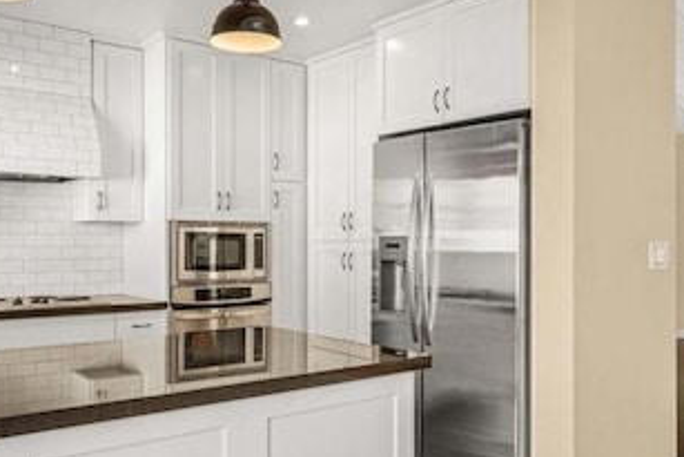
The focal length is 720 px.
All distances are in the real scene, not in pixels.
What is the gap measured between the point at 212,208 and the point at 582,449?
2.53 metres

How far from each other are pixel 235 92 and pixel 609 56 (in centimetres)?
225

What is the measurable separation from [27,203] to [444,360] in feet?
8.66

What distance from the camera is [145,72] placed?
178 inches

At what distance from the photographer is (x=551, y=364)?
10.3ft

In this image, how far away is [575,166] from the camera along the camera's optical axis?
10.3ft

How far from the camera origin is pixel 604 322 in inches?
128

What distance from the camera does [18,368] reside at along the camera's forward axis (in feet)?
5.84

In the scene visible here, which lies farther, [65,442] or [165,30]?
[165,30]

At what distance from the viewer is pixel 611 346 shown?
10.8 ft

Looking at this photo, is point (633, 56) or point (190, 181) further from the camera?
point (190, 181)

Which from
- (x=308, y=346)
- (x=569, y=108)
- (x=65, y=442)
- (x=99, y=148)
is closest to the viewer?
(x=65, y=442)

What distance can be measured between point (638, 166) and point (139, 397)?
276 cm

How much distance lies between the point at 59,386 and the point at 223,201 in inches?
117

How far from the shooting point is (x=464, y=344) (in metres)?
3.48

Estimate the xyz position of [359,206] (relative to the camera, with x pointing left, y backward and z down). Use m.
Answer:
(-0.10, -4.63, -0.13)

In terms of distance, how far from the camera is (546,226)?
321cm

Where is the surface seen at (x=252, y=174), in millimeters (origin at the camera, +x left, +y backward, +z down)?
(584, -4674, -330)

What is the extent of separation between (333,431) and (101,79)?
10.4 feet

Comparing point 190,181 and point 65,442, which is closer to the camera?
point 65,442

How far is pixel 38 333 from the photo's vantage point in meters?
3.58

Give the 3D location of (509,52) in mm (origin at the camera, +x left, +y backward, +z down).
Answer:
(-748, -3460, -780)

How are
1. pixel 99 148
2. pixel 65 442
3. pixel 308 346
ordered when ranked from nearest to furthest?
1. pixel 65 442
2. pixel 308 346
3. pixel 99 148
